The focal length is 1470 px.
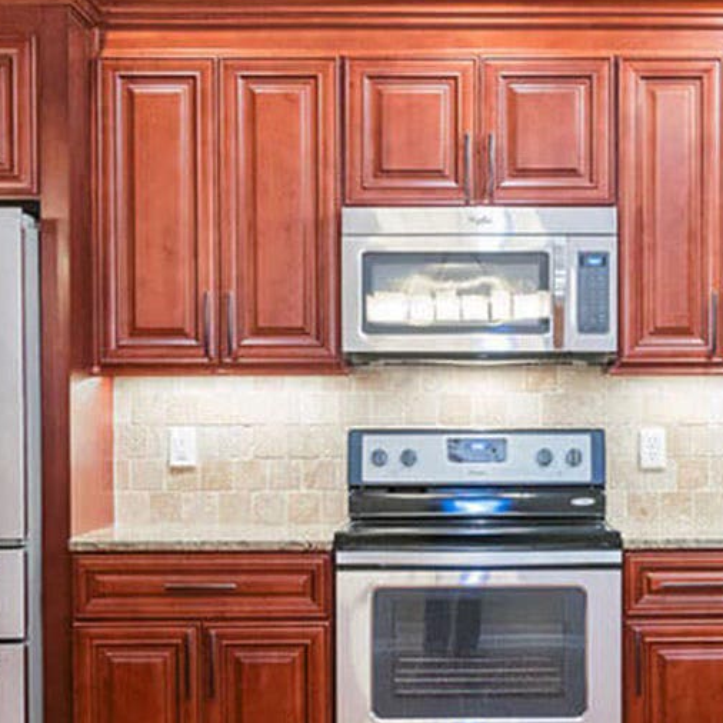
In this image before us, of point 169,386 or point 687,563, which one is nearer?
point 687,563

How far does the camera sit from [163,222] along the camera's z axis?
4237 millimetres

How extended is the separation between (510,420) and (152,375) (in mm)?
1101

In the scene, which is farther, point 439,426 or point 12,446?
point 439,426

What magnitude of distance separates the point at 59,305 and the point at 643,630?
5.86 ft

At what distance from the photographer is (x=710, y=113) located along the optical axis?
4202 millimetres

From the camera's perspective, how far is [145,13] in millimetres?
4250

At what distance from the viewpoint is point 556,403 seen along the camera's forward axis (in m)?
4.52

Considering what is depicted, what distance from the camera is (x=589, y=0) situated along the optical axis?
418 cm

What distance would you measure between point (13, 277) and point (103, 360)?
46 cm

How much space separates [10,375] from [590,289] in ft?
5.21

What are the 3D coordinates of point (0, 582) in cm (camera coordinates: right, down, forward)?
(-93, 57, 382)

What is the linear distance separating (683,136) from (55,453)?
1968 mm

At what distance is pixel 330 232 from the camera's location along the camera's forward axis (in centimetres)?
422

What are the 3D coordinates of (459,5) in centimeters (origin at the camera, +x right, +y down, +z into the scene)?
(28, -101, 421)

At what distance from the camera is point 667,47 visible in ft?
13.8

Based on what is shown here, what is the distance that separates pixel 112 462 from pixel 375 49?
1.48 m

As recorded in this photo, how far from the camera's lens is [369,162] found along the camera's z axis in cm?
422

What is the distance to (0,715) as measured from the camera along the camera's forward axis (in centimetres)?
380

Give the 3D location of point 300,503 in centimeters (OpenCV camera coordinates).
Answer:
(-19, 44, 453)
